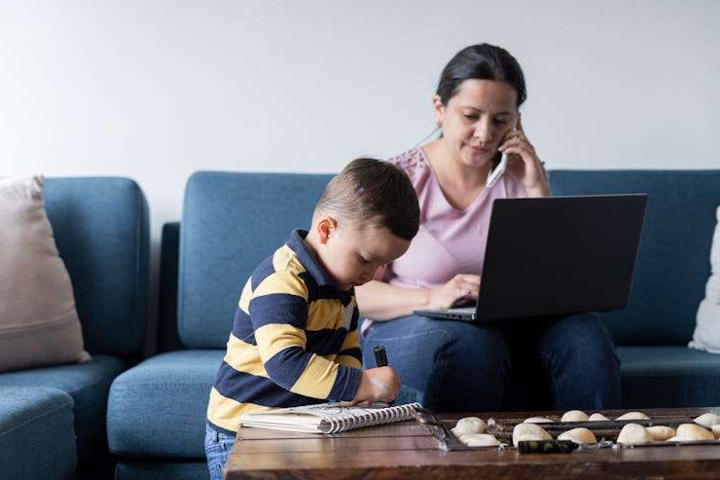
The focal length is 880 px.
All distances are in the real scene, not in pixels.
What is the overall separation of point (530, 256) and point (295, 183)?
35.2 inches

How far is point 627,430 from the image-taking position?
115cm

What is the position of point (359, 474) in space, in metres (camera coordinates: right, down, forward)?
(0.00, 0.26, 0.97)

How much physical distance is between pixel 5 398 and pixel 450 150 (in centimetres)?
109

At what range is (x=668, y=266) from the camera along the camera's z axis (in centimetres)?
244

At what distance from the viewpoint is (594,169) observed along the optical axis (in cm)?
263

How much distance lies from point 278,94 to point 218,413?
1389 millimetres

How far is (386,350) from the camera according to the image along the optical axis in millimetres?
1821

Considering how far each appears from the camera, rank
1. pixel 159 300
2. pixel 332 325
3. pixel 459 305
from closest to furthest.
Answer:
1. pixel 332 325
2. pixel 459 305
3. pixel 159 300

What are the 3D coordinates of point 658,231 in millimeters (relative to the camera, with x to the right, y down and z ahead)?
(829, -24, 2451)

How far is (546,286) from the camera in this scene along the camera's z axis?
1.74 metres

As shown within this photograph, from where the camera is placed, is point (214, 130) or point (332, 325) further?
point (214, 130)

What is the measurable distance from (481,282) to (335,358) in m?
0.32

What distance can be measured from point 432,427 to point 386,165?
455mm

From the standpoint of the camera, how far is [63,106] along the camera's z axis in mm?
2592

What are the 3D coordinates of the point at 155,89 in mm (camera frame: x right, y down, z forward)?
(-610, -450, 2612)

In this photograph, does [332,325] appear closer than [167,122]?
Yes

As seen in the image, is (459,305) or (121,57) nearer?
(459,305)

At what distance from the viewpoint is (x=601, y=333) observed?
1764 millimetres

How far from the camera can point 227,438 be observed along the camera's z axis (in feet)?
4.76

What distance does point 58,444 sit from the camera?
5.44ft

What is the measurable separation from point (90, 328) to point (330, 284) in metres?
1.11

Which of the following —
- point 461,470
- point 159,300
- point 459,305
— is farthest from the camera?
point 159,300
